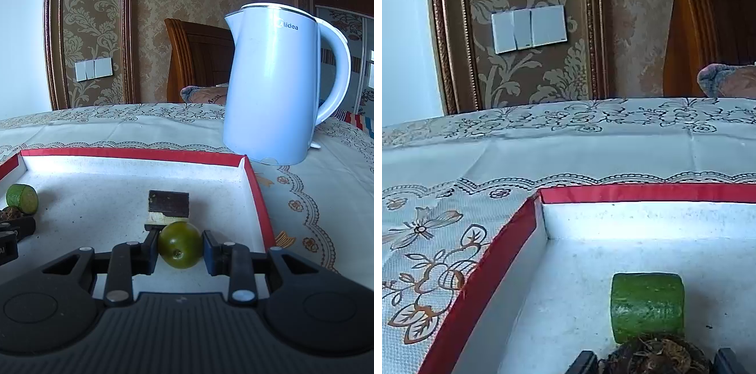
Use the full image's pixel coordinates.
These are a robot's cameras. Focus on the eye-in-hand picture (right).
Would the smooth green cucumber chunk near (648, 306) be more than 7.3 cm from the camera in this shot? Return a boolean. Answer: true
